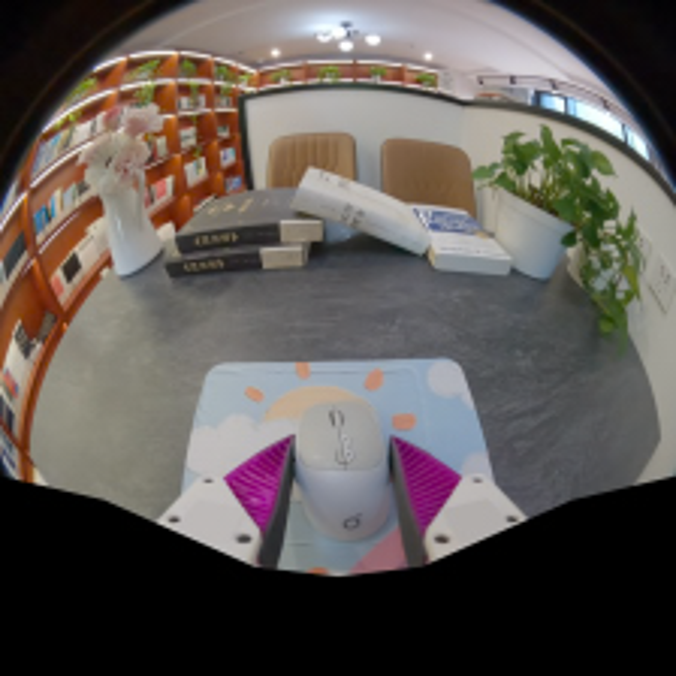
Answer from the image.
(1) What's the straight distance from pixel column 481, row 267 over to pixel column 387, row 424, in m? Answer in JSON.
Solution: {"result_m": 0.29}
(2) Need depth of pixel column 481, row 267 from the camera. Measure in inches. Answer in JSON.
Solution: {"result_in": 14}
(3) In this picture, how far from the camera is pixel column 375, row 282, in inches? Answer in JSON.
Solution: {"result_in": 13}
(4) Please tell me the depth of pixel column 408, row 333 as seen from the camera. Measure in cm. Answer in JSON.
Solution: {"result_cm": 28}
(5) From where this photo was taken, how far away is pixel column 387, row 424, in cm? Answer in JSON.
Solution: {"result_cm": 21}
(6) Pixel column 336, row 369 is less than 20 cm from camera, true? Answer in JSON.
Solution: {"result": false}
